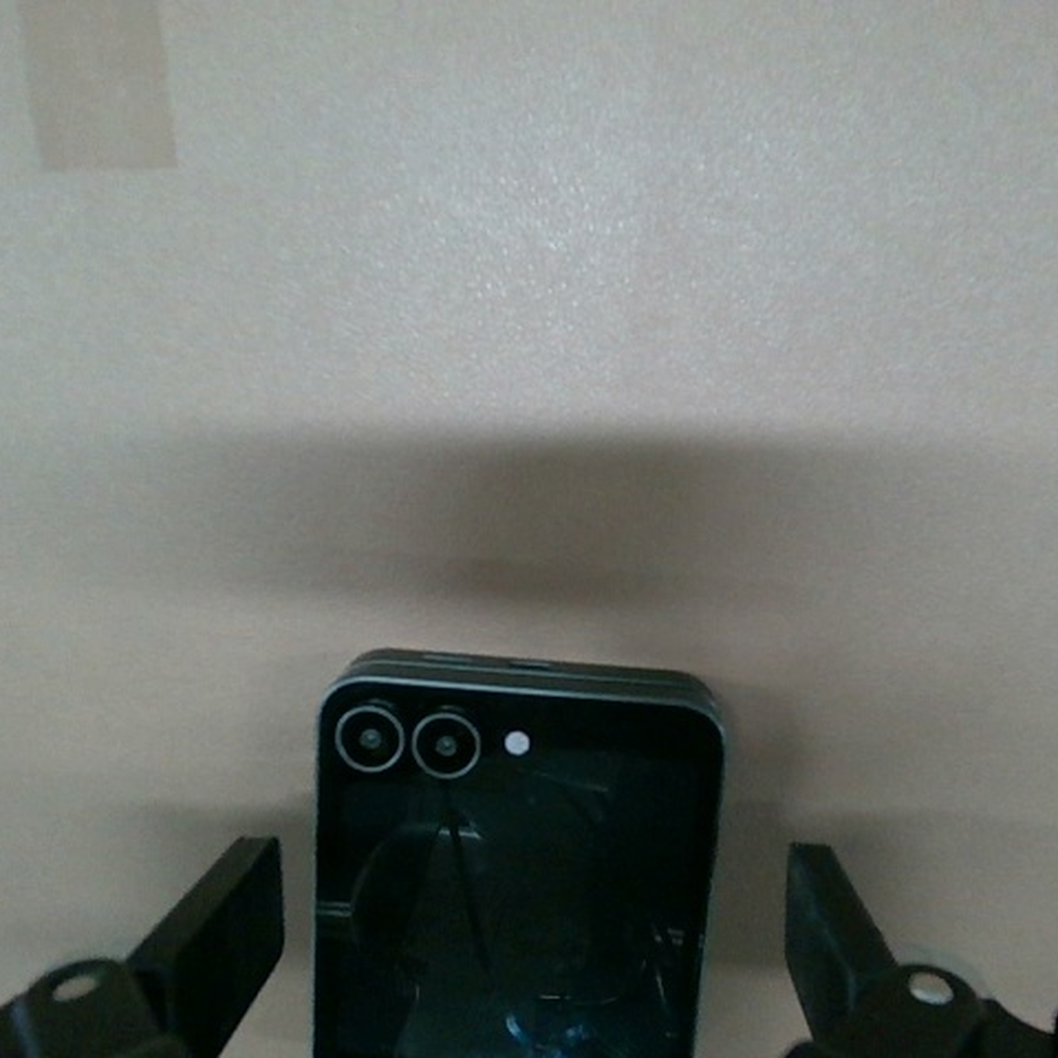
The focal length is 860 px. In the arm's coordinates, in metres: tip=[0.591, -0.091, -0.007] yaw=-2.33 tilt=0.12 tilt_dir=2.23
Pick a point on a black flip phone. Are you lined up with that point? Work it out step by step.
Black flip phone: at (519, 810)
Where the gripper would land: (537, 861)
Error right in the picture ≈ -0.001 m
Error up in the picture ≈ 0.021 m
Picture right, in the arm's axes = (cos(yaw), sin(yaw)) = (cos(-2.33), sin(-2.33)) = (-0.688, -0.725)
Picture up, in the arm's axes = (-sin(yaw), cos(yaw)) = (0.725, -0.688)
Move = error right * picture right + error up * picture up = -0.001 * (-0.688, -0.725) + 0.021 * (0.725, -0.688) = (0.016, -0.014) m
Goal = tip + move = (0.591, -0.091) + (0.016, -0.014) = (0.607, -0.105) m
Length of the move = sqrt(0.016^2 + (-0.014)^2) = 0.021 m
Lined up (within 0.02 m)? 0.021 >= 0.02, so no
